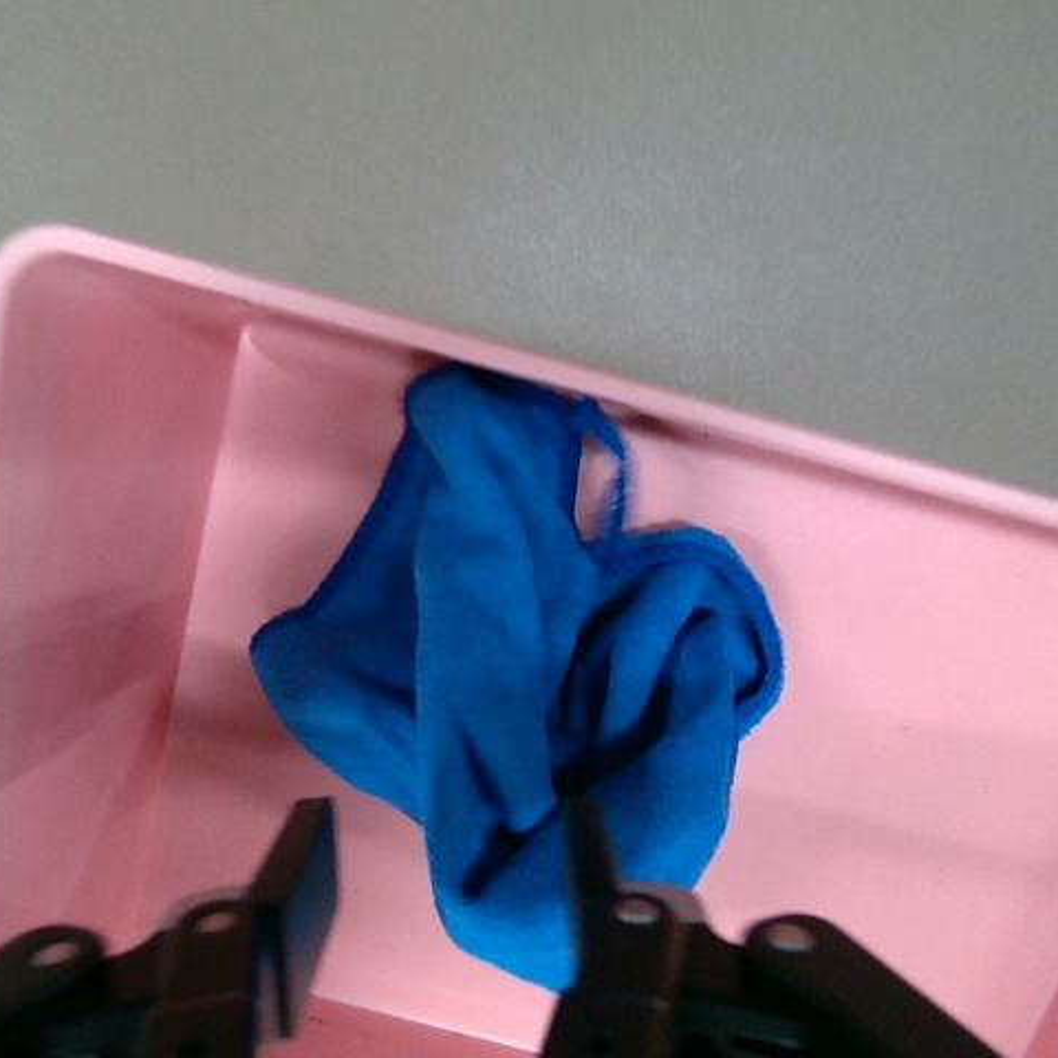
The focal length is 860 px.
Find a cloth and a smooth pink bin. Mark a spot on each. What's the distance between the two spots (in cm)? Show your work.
Cloth: at (486, 666), depth ≈ 20.1 cm
Smooth pink bin: at (181, 430), depth ≈ 21.9 cm
Gap across the image ≈ 9.8 cm
Depth gap = 21.9 - 20.1 = 1.8 cm
Distance = √(gap across the image² + depth gap²) = √(9.8² + 1.8²) = 10.0 cm
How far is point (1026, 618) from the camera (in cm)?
24.6
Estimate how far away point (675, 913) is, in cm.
11.7
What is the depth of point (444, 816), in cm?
18.9
